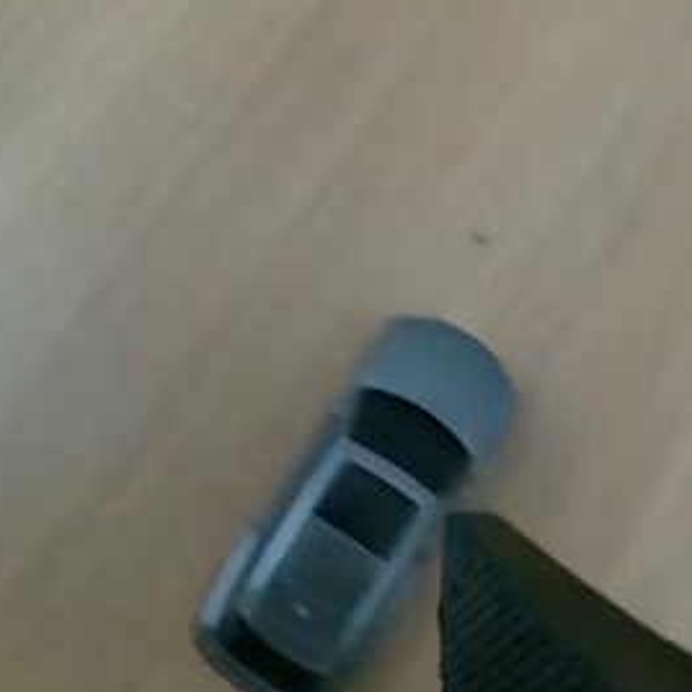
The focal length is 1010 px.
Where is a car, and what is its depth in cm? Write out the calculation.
Pixel: (313, 584)
Edge pixels: (244, 691), (478, 341)
Size in the image = √((478 − 244)² + (691 − 341)²) = 421 px
Actual size ≈ 6.7 cm
Distance from the camera = focal length × actual size / size in the image = 1010 × 6.7 / 421 = 16.1 cm
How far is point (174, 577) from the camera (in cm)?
16.9
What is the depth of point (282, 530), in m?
0.151
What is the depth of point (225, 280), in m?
0.185
